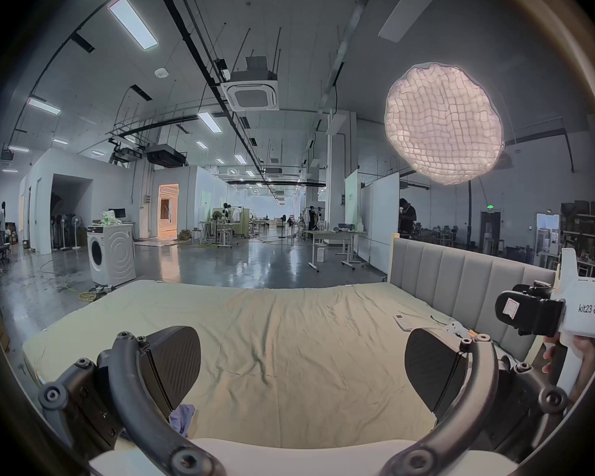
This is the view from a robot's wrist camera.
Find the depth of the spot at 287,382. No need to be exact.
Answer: 441mm
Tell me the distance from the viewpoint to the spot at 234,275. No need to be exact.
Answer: 3075mm
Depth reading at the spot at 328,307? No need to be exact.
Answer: 960mm
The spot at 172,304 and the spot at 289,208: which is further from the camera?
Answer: the spot at 289,208
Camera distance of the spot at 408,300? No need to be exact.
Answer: 961mm
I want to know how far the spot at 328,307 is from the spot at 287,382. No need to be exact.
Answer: 557mm
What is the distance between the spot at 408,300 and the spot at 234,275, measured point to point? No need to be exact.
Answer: 2756mm
